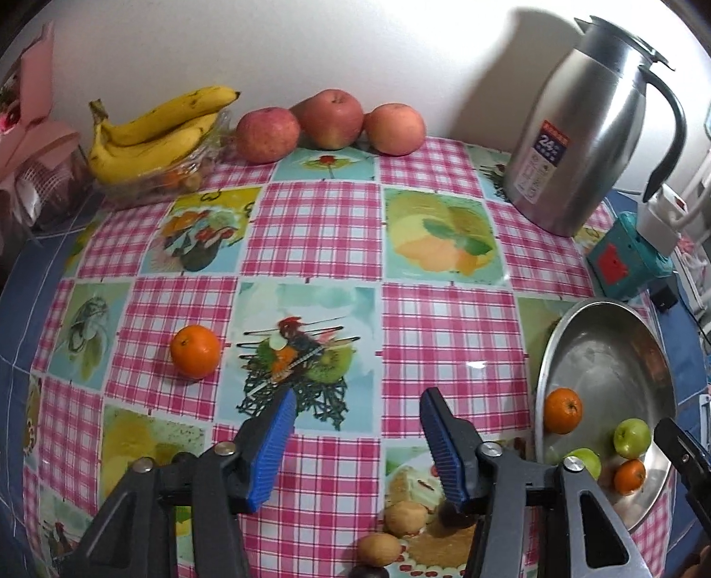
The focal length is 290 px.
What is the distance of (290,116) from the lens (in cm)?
29.9

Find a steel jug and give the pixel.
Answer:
(583,136)

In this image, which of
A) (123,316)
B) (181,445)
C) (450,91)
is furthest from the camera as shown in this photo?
(450,91)

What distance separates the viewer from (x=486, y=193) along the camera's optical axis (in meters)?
0.314

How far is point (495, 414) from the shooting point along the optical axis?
0.625 ft

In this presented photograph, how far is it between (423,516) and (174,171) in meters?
0.400

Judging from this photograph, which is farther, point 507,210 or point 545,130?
point 507,210

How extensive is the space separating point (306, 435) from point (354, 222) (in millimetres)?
190

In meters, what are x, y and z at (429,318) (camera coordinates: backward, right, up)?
(-0.229, 0.059, -0.023)

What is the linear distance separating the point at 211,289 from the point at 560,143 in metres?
0.362

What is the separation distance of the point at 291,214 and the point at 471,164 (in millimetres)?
246

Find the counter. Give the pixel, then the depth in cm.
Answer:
(312,227), 26.9 cm

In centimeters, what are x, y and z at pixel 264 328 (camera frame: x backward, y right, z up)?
(-22.1, -7.2, -3.0)

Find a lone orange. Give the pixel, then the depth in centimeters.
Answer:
[194,350], 17.8 centimeters

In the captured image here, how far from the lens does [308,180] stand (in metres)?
0.306

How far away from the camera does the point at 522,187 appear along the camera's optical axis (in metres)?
0.286

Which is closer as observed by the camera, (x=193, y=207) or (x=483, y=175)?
(x=193, y=207)

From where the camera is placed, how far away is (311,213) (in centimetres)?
27.8

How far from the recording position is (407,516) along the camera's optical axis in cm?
13.8

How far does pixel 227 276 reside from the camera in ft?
0.797
